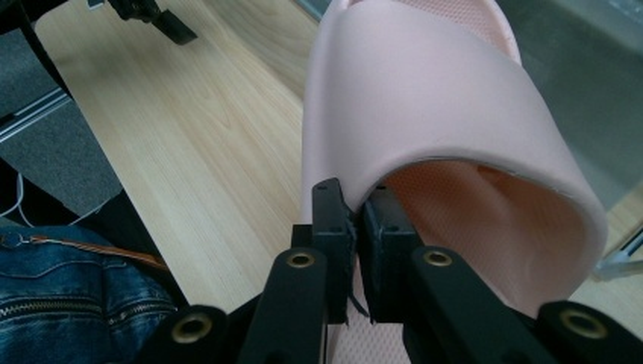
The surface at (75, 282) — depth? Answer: 0.305 metres.
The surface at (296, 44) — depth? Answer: 0.386 metres.
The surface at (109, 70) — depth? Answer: 0.402 metres.
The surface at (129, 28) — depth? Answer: 0.425 metres.
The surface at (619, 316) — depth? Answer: 0.258 metres.
